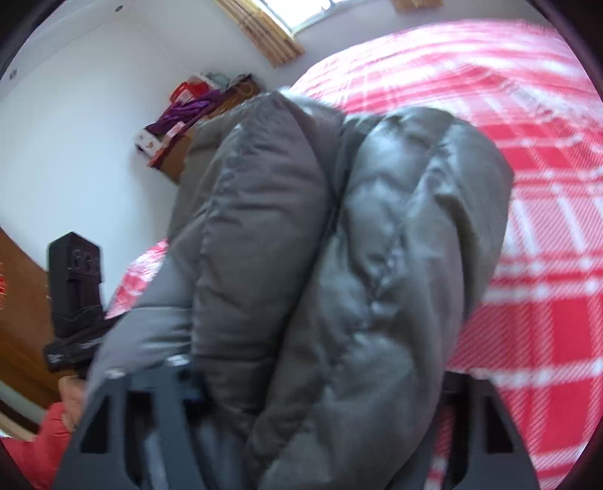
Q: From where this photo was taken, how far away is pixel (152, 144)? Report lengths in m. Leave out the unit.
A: 1.409
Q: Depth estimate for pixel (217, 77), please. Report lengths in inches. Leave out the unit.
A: 69.1
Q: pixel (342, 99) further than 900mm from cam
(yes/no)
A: No.
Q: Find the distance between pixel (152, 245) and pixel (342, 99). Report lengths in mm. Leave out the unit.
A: 1752
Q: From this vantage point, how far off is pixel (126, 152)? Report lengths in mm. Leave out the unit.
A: 1402
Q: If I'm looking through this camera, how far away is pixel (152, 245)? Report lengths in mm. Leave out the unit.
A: 1607
